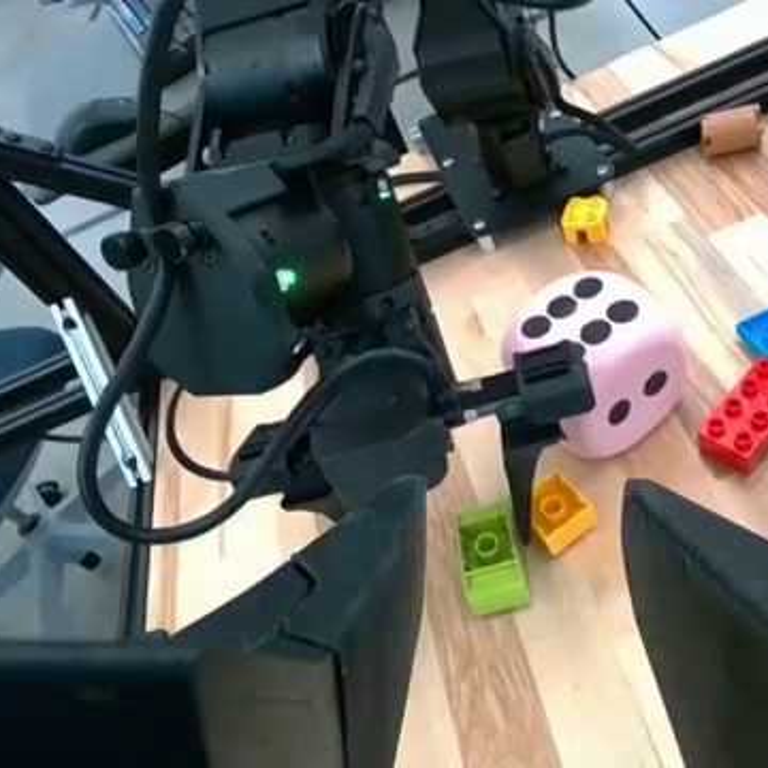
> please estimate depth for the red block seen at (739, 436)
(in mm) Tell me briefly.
Estimated at 374 mm.
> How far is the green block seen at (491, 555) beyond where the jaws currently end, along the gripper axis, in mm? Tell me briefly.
It's 226 mm.
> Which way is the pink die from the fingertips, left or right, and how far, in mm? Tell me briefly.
About 61 mm right, I think.
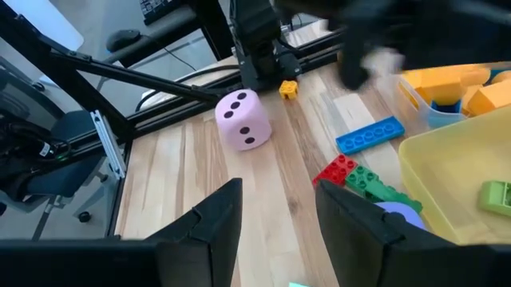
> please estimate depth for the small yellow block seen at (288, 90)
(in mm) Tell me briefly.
Estimated at 511 mm.
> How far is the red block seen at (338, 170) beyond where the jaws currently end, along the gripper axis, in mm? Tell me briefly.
It's 242 mm.
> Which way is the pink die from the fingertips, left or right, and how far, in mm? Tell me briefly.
About 37 mm left, I think.
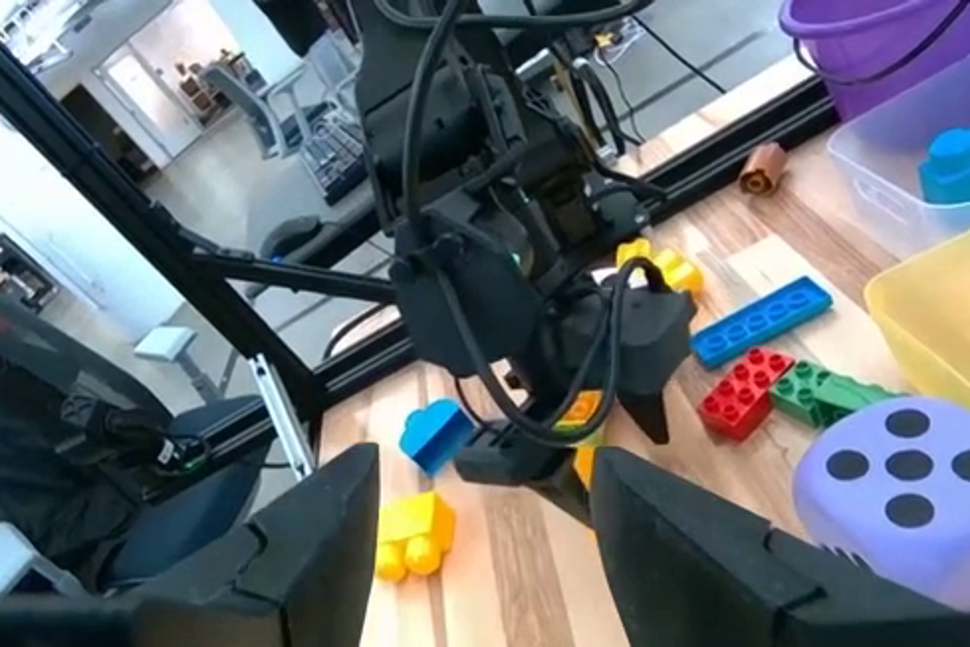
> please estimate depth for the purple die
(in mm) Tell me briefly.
Estimated at 269 mm.
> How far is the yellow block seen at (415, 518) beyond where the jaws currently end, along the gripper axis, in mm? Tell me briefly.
It's 331 mm.
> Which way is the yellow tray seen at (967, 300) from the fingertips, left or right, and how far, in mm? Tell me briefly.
About 308 mm right, I think.
